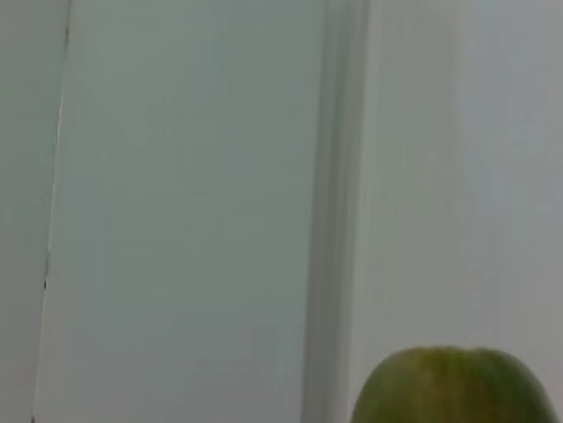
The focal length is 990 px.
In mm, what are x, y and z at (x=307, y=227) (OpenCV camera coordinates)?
(35, 22, 1358)

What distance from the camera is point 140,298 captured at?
4.464 ft

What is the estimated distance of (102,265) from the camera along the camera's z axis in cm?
136.3

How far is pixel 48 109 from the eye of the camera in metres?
1.366

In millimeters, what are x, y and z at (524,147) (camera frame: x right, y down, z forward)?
(191, -51, 806)

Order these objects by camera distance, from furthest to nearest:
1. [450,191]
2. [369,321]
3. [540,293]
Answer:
1. [369,321]
2. [450,191]
3. [540,293]

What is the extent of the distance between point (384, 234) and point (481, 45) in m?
0.319

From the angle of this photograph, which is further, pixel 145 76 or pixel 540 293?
pixel 145 76

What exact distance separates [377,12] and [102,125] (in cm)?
41.0

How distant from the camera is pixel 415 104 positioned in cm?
106.8

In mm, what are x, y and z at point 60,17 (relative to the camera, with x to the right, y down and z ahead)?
(-308, -271, 1366)

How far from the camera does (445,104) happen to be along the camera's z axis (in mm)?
983

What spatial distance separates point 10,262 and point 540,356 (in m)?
0.826

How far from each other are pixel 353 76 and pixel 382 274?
309 millimetres

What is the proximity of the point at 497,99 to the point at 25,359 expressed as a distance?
0.794m

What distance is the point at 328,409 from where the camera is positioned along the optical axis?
1371mm

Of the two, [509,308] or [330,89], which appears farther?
[330,89]

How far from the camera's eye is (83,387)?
1.360m

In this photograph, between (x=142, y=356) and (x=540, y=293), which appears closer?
(x=540, y=293)

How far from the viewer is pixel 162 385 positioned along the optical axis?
135.9 cm

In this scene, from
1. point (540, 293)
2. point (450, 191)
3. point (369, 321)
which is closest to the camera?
point (540, 293)

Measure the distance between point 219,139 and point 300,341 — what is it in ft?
0.971

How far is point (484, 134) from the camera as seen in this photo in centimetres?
88.1
